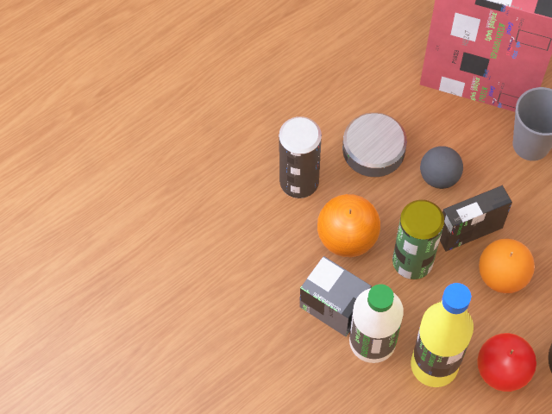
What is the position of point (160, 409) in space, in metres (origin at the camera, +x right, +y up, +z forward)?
(-0.142, -0.250, 1.556)

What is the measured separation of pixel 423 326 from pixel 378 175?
297mm

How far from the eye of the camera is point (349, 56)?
1.78m

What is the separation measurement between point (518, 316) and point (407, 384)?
171mm

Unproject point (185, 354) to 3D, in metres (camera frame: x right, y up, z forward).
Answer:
(-0.114, -0.185, 1.587)

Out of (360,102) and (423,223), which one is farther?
(360,102)

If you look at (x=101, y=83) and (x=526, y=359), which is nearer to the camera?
(x=526, y=359)

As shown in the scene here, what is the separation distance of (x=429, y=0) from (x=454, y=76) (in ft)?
0.54

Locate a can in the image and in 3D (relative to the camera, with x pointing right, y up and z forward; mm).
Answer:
(299, 157), at (30, 62, 1572)

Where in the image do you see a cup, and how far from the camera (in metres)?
(536,119), 1.701 metres

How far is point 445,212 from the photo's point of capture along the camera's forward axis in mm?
1582

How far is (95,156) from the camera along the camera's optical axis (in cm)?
171.1

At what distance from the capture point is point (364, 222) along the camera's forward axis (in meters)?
1.59

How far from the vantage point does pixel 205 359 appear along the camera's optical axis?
1.58 metres

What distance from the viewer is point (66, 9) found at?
5.957 ft

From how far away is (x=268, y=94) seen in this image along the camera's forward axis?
1.75 m

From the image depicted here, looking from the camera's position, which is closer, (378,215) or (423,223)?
(423,223)

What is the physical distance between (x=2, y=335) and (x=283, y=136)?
0.44 meters

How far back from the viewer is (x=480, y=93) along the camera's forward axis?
5.655ft
